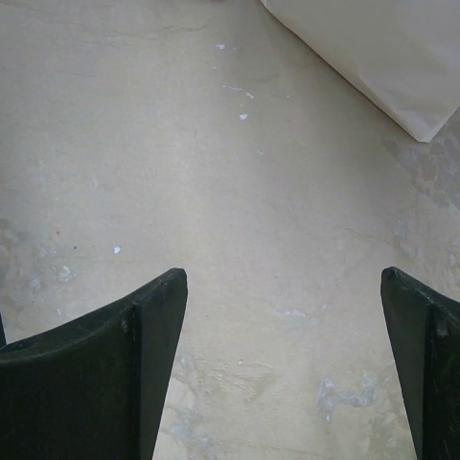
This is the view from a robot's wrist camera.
The fingertips would come level with the tan paper bag at (417,55) after a forward move of 19.1 cm.
Taken left-right from the claw, the tan paper bag at (417,55) is located 9.7 cm right.
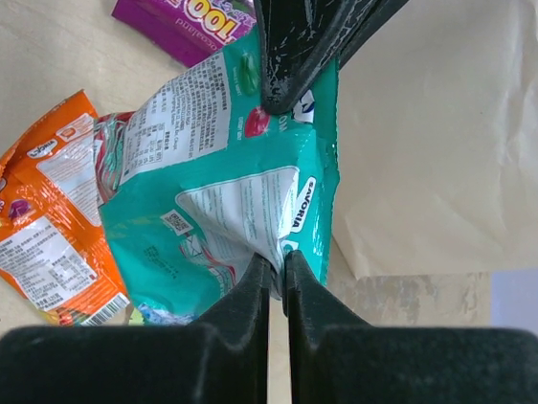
The fingertips would come level with the purple packet at (191,18) after a forward move of 23.9 cm.
Taken left-right from the claw, the paper bag at (461,97) is located 11.7 cm right.
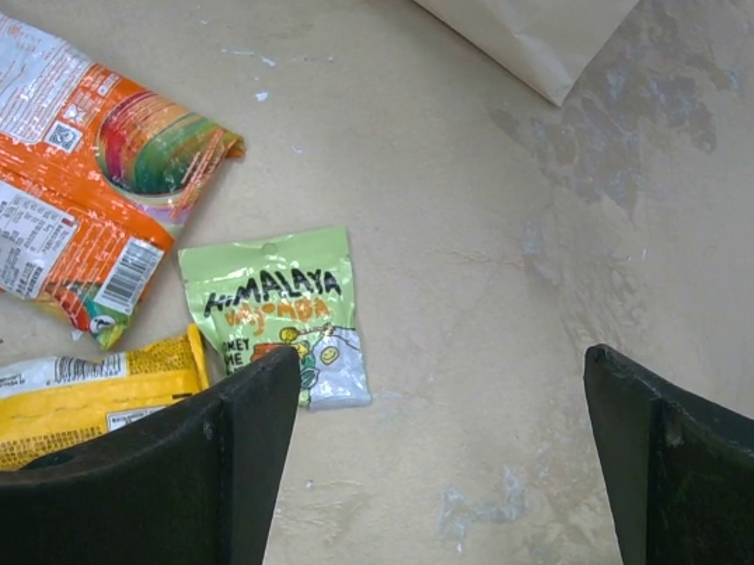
The fingertips would come level with the paper bag at (540,13) after a forward move of 23.7 cm.
Taken left-right from the claw, the paper bag at (540,13) is located 5.5 cm right.
